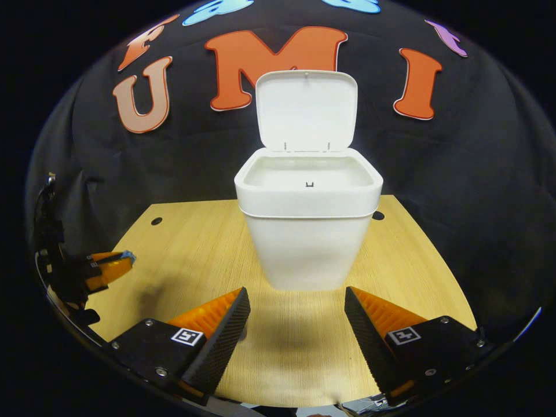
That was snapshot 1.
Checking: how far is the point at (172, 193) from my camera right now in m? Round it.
0.66 m.

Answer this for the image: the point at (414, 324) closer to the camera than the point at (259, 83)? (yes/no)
Yes.

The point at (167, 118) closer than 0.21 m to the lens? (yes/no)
No.

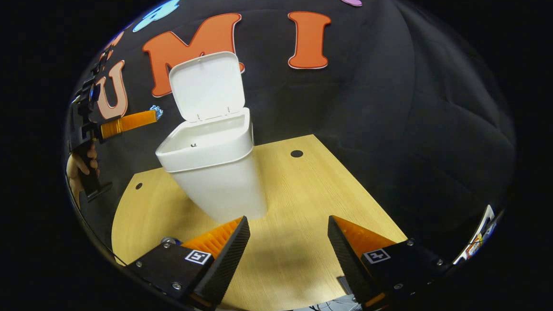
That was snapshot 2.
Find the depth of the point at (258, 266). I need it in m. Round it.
0.26 m.

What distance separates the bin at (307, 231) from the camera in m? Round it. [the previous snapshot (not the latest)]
0.24 m.

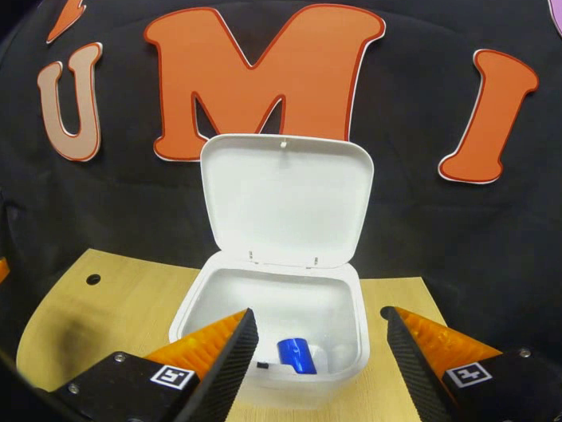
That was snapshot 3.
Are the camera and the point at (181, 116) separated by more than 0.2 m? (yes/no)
Yes.

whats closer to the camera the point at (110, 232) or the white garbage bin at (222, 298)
The white garbage bin at (222, 298).

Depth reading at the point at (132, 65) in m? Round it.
0.29 m.

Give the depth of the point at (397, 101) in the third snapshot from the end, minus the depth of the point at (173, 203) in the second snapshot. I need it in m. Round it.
-0.09 m.

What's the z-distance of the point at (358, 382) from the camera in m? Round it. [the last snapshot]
0.35 m.

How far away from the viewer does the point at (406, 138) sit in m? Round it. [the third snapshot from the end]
0.42 m.

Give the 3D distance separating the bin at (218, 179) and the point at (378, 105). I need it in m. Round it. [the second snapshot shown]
0.63 m.

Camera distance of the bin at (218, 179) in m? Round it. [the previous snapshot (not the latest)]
0.28 m.

